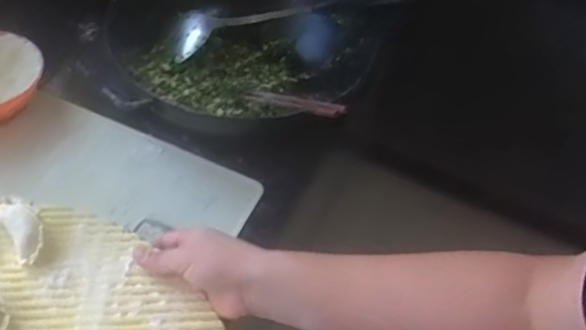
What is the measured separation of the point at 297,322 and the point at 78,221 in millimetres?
202

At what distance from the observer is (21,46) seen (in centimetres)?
73.1

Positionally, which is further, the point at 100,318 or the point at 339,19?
the point at 339,19

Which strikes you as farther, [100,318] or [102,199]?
[102,199]

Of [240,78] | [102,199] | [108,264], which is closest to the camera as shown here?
[108,264]

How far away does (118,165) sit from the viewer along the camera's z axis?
2.325 ft

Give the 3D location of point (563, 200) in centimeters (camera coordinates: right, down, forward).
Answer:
(59.0, 7.7, 141.9)

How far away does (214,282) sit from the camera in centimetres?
45.3

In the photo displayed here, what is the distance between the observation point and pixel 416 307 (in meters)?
0.430

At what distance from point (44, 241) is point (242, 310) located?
0.562ft

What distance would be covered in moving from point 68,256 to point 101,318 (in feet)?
0.194

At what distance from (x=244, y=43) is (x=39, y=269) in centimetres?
49.0

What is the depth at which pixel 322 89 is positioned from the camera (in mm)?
832

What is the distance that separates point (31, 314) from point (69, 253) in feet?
0.182

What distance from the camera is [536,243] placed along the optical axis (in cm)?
149.9

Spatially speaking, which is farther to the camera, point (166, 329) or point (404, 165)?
point (404, 165)

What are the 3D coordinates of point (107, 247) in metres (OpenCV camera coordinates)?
(-0.156, 0.069, 0.481)

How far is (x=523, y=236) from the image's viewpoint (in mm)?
1499

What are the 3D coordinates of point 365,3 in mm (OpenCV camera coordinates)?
(93, -215, 799)

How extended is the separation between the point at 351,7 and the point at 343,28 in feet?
0.105

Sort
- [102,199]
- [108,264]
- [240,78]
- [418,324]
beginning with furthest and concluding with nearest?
[240,78], [102,199], [108,264], [418,324]

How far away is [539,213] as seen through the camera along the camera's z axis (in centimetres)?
145.6

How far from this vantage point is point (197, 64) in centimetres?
79.1
